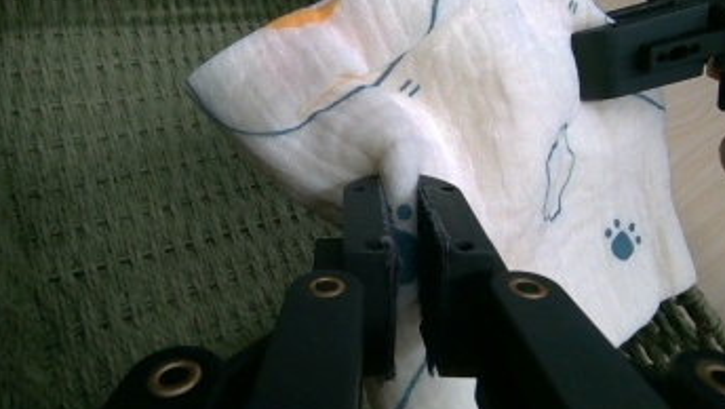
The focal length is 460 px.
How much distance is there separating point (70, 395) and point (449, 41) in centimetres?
21.3

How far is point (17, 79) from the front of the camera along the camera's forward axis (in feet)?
0.828

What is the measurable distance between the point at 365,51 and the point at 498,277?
61 mm

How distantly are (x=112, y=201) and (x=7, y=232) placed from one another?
0.056m

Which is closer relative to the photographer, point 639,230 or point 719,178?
point 639,230

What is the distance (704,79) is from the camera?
58.8 centimetres

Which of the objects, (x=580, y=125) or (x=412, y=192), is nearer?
(x=412, y=192)

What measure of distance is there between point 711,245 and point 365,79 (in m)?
0.463

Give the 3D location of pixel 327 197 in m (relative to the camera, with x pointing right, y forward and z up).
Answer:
(-0.008, 0.105, 0.002)

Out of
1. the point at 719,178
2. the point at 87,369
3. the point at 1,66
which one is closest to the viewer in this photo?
the point at 87,369

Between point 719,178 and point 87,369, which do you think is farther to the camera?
point 719,178

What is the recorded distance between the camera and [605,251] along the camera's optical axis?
14.6 centimetres

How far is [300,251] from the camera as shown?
0.268 meters

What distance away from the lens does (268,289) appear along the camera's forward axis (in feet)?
0.825

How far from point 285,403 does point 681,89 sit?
660 millimetres

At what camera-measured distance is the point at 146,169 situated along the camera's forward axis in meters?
0.257

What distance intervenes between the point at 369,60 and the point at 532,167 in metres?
0.051

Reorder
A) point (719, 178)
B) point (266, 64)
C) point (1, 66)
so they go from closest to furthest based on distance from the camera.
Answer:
1. point (266, 64)
2. point (1, 66)
3. point (719, 178)

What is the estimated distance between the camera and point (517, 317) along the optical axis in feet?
0.210

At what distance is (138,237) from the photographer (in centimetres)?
23.9

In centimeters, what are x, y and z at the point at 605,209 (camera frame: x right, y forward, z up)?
(7.8, 14.8, -0.2)

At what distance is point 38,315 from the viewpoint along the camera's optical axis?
8.04 inches

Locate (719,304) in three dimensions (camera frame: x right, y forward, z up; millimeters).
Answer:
(303, 392, -85)
